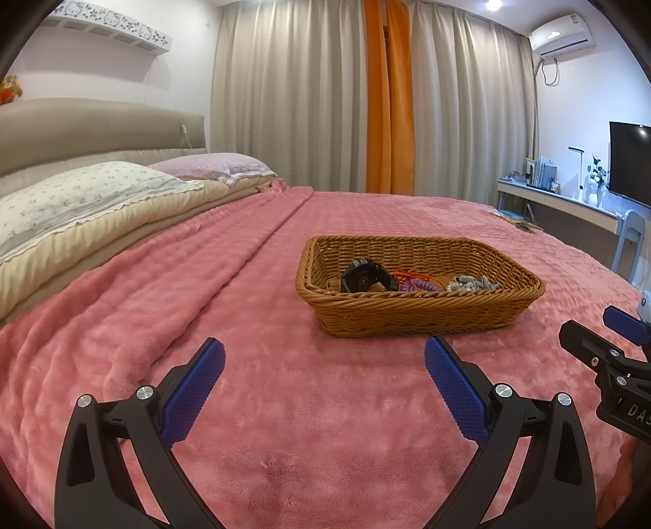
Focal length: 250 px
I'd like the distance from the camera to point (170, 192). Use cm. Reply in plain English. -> Its depth is about 51.4 cm.
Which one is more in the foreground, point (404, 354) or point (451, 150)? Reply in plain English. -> Point (404, 354) is nearer.
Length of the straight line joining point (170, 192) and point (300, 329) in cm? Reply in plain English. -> My estimate is 50.8 cm.
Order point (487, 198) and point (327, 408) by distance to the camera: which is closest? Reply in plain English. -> The nearer one is point (327, 408).
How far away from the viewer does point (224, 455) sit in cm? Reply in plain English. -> Its depth is about 12.0 cm.
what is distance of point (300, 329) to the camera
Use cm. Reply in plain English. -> 25.7 cm or so.
